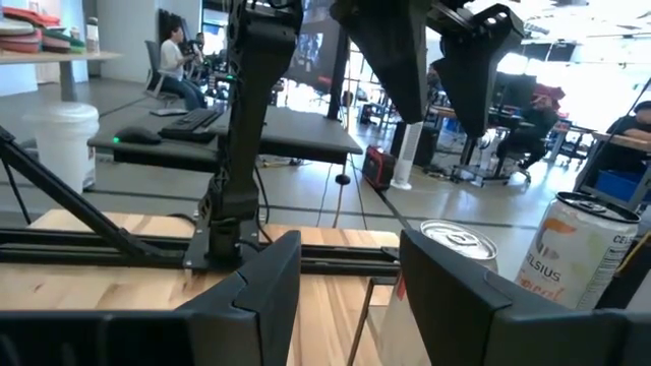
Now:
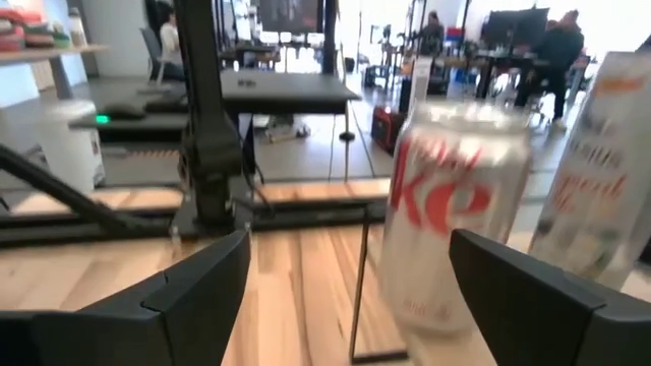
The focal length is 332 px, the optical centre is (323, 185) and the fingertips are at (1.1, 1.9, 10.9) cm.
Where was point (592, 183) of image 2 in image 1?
[541, 288]
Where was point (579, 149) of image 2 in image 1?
[533, 262]
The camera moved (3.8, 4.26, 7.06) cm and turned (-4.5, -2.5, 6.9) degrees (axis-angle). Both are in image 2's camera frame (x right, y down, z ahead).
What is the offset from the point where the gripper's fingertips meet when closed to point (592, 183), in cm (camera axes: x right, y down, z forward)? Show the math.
In image 1: (541, 288)
Lens distortion: small
Without the rotation = (541, 288) rotated by (4.5, 2.5, -6.9) degrees = (568, 235)
Disparity in y = 235 - 183 = 52 px
Pixels from centre = 235 - 185 = 50 px
Depth = (focal length * move down - pixels from centre * move ahead) / disparity = (332 * 4.26 - 50 * 7.06) / 52 = (1414.32 - 353) / 52 = 1061.32 / 52 = 20.4 cm
Right of the camera ~ 16.8 cm
Down from the camera ~ -0.1 cm
From the fingertips = (right, down, depth) - fingertips = (16.8, -0.1, 20.4) - (1.1, 1.9, 10.9) = (15.7, -2.0, 9.5) cm
Between the fingers? no
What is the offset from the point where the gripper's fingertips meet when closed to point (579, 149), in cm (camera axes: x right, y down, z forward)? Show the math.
In image 1: (533, 262)
Lens distortion: small
Without the rotation = (533, 262) rotated by (4.5, 2.5, -6.9) degrees = (557, 210)
Disparity in y = 210 - 149 = 61 px
Pixels from centre = 210 - 185 = 25 px
Depth = (focal length * move down - pixels from centre * move ahead) / disparity = (332 * 4.26 - 25 * 7.06) / 61 = (1414.32 - 176.5) / 61 = 1237.82 / 61 = 20.3 cm
Right of the camera ~ 15.9 cm
Down from the camera ~ -2.2 cm
From the fingertips = (right, down, depth) - fingertips = (15.9, -2.2, 20.3) - (1.1, 1.9, 10.9) = (14.8, -4.1, 9.4) cm
Between the fingers? no
